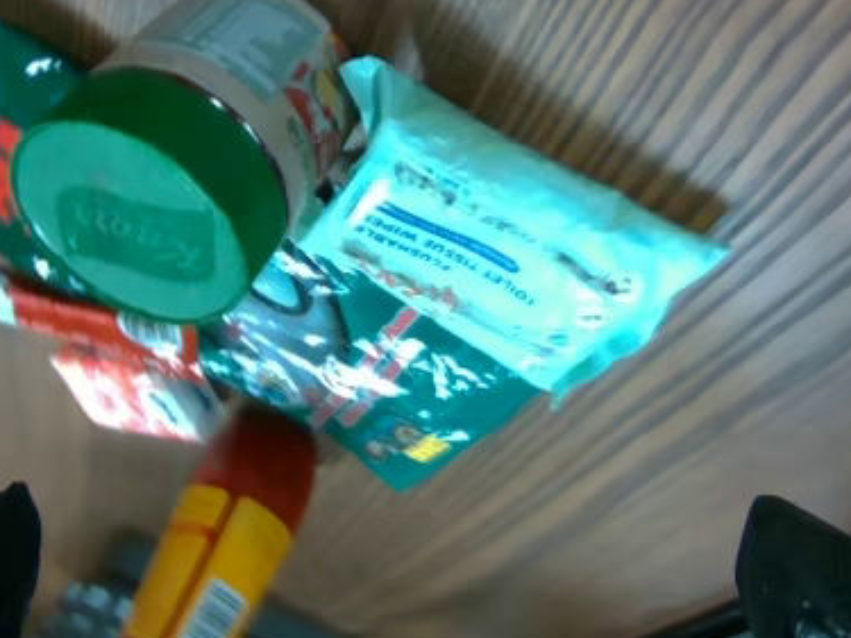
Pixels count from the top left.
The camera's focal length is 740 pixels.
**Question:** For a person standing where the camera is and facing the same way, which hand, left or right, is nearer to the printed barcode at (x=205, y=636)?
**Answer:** left

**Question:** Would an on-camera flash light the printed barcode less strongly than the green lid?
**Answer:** yes

